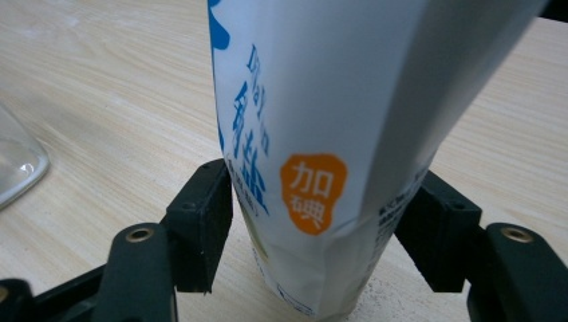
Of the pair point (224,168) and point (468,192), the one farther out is point (468,192).
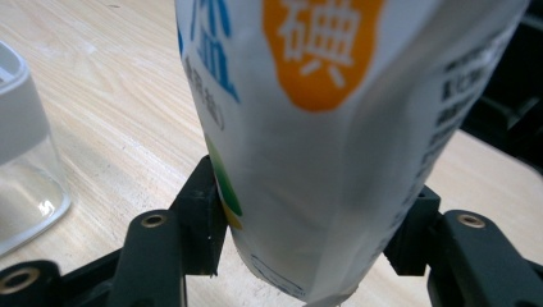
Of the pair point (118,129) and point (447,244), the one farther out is point (118,129).
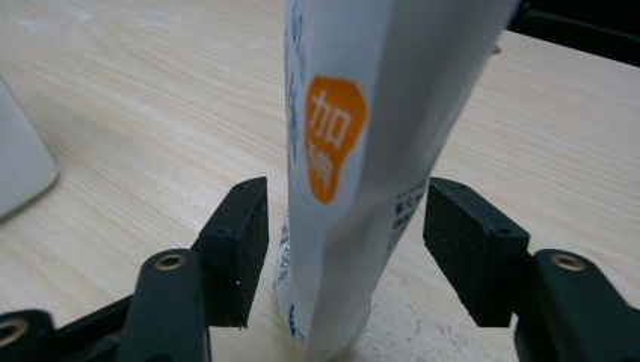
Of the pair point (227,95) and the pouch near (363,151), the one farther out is point (227,95).
